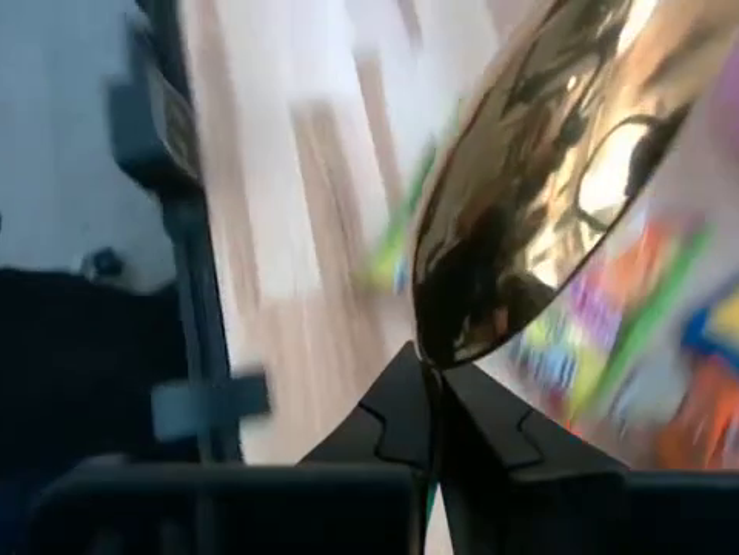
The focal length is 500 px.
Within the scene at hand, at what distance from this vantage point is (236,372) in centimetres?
25.9

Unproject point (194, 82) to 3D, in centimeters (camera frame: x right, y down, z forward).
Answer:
(-10.3, -11.5, 29.9)

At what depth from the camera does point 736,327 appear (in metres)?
0.24

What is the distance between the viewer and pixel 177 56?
0.30 m

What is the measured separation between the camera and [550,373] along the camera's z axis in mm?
225

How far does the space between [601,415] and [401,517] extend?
224 mm

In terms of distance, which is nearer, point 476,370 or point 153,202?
point 476,370

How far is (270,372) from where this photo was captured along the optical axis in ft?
0.85

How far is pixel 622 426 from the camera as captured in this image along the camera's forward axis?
229 mm

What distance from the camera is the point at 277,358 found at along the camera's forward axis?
26.1 cm

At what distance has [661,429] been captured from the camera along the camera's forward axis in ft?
0.73

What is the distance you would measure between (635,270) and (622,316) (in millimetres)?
22

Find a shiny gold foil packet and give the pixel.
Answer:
(555, 170)

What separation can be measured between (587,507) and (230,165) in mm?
277

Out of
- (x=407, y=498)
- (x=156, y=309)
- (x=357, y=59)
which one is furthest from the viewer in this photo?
(x=357, y=59)

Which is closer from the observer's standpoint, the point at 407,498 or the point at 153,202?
the point at 407,498

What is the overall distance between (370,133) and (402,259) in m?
0.08

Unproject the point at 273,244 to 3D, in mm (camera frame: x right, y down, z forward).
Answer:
(-52, -18, 275)
